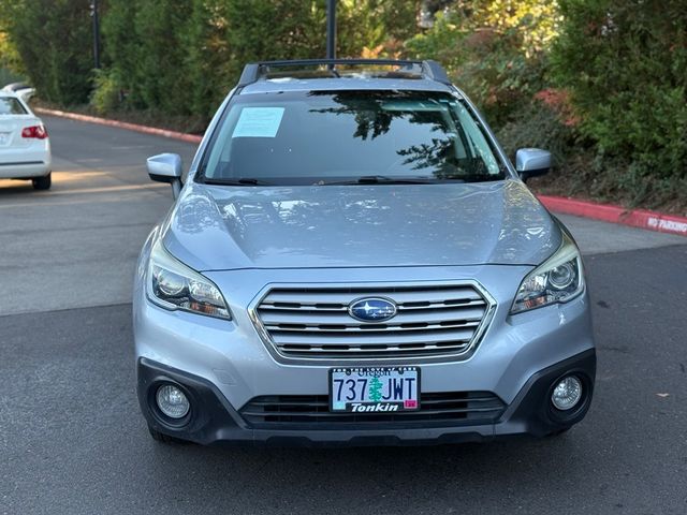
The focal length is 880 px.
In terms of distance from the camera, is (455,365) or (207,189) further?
(207,189)

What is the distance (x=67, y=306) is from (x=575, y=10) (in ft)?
22.8

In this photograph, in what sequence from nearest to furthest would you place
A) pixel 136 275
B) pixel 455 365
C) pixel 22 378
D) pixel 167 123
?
pixel 455 365, pixel 136 275, pixel 22 378, pixel 167 123

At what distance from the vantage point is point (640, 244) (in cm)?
856

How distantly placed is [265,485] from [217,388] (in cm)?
63

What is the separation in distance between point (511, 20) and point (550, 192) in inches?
150

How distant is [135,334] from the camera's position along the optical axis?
3.54 m

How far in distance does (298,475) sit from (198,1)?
1985 cm

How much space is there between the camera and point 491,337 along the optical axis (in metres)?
3.24

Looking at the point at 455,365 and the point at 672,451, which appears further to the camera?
the point at 672,451

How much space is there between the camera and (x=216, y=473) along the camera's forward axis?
3.77m

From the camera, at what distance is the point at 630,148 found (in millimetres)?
10609

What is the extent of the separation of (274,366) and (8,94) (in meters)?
11.4

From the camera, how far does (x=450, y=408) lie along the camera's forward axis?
128 inches

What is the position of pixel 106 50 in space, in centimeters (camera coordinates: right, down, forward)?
(-862, -753, 3203)

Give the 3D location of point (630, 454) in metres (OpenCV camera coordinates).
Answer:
(1.27, 0.87, 3.90)

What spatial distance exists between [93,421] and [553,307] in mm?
2349

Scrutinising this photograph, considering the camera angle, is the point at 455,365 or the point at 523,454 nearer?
the point at 455,365

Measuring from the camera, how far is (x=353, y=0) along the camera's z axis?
19344mm

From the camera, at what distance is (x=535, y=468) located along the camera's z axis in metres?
3.78

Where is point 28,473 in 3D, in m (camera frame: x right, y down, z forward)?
(-1.36, 0.93, 3.78)

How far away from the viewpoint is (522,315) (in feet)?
10.9

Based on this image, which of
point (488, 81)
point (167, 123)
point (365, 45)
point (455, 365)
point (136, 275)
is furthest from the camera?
point (167, 123)
